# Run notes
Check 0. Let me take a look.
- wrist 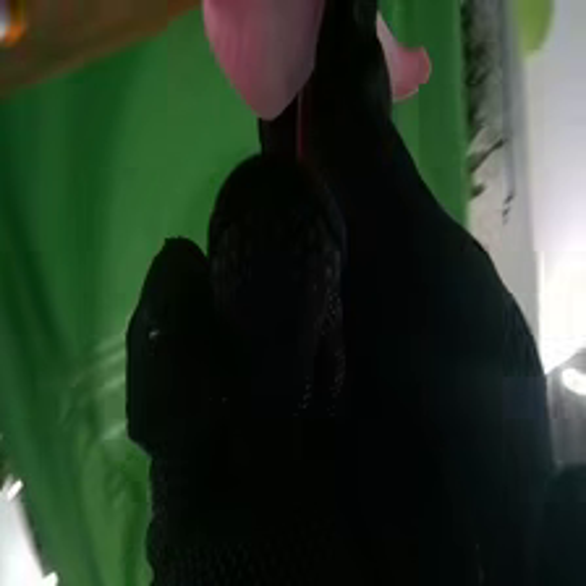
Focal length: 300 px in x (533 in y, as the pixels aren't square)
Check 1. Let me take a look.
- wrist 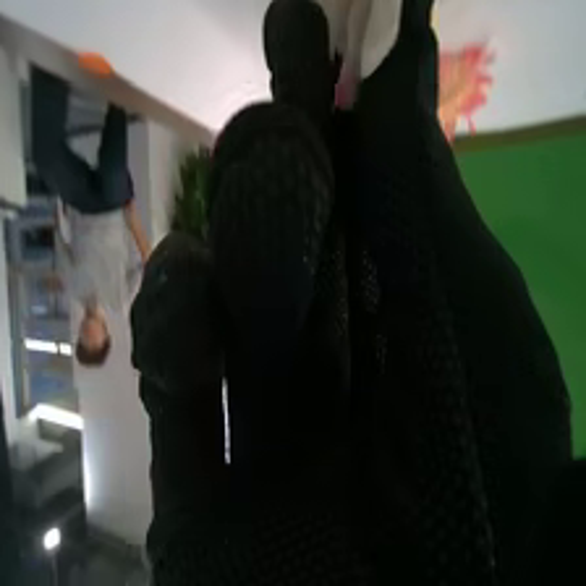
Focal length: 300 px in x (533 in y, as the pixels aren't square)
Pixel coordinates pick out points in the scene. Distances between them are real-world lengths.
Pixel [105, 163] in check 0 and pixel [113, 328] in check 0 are 35.6 cm apart.
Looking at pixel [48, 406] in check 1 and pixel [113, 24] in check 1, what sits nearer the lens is pixel [113, 24] in check 1.
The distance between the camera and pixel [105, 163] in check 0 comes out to 106.7 cm.
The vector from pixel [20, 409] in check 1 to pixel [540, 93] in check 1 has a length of 520.9 cm.
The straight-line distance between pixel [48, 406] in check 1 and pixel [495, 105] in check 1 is 490.2 cm.
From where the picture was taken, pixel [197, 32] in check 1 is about 13.5 cm away.
